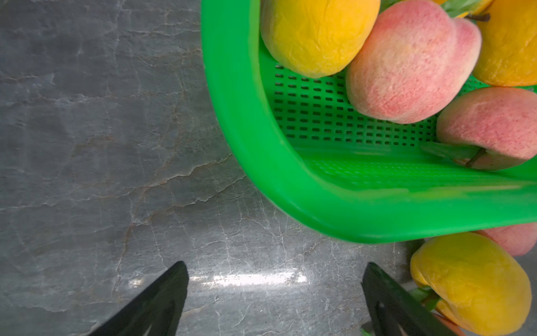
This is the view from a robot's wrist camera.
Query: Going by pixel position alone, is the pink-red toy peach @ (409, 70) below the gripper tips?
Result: no
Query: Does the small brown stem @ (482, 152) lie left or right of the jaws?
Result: right
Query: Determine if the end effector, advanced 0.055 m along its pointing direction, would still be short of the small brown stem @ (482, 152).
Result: yes
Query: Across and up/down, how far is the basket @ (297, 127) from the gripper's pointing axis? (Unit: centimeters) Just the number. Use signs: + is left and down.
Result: -2.1, -4.3
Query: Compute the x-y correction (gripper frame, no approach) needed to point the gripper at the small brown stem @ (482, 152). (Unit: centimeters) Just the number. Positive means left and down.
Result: -19.1, -2.2
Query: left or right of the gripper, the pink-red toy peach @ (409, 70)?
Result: right
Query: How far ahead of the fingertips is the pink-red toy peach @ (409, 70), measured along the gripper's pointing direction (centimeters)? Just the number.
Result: 6.3
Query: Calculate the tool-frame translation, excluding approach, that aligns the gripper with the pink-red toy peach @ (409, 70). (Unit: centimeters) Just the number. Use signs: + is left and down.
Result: -8.3, -8.5
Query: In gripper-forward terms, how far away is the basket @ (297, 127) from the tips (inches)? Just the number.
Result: 3.7
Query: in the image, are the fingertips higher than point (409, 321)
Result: yes
